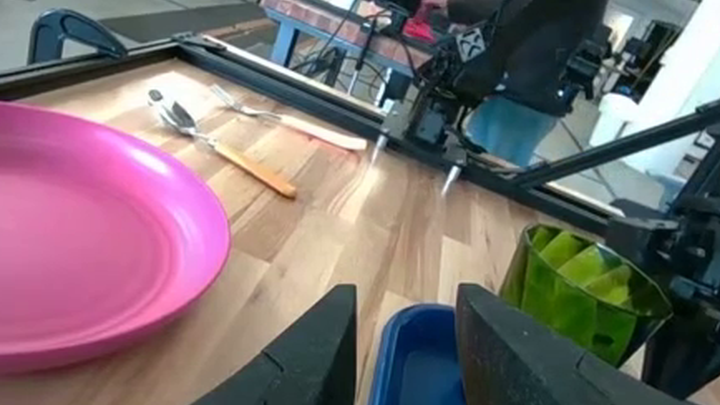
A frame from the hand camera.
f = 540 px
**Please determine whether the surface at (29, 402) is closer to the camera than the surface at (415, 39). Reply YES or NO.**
YES.

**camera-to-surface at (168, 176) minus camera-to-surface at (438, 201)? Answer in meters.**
Approximately -0.246 m.

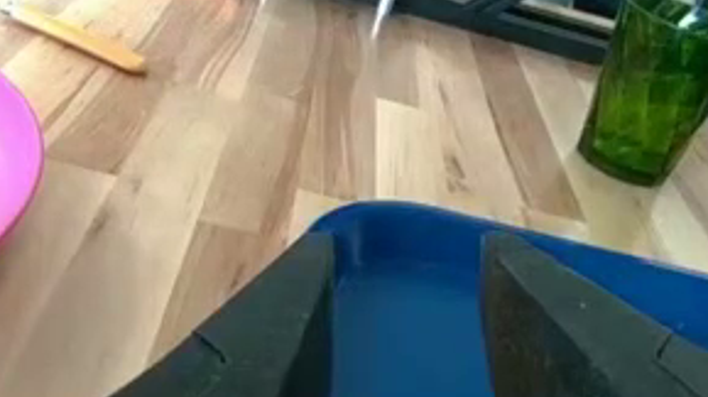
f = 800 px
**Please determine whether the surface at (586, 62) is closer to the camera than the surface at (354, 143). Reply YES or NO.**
NO.

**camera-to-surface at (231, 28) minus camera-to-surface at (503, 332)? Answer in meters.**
Approximately 0.497 m.

